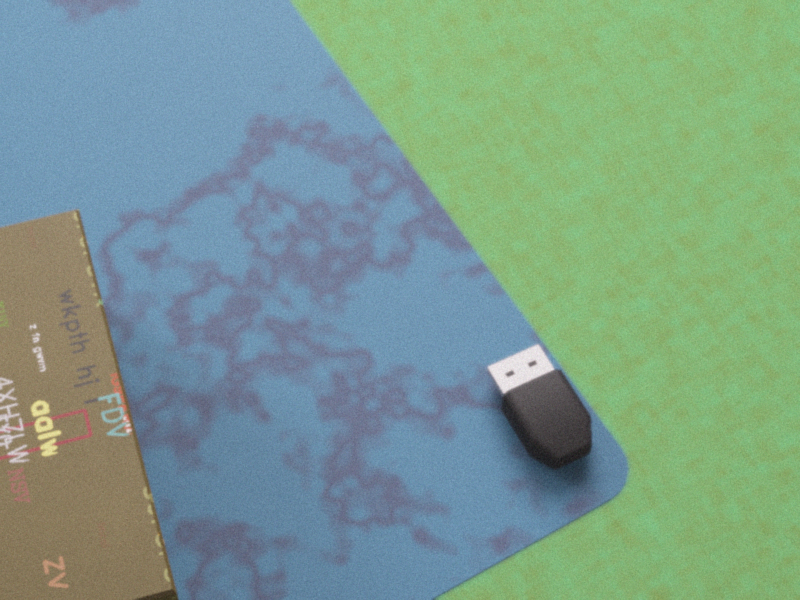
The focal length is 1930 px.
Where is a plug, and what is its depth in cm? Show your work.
Pixel: (542, 408)
Opposite edges: (511, 357), (575, 460)
Span in the image = sqrt((575 - 511)^2 + (460 - 357)^2) = 121 px
Physical span: about 3.0 cm
Depth = focal length * physical span / span in the image = 1930 * 3.0 / 121 = 47.9 cm
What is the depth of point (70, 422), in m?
0.414
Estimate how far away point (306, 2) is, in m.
1.514
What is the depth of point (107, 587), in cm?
39.4
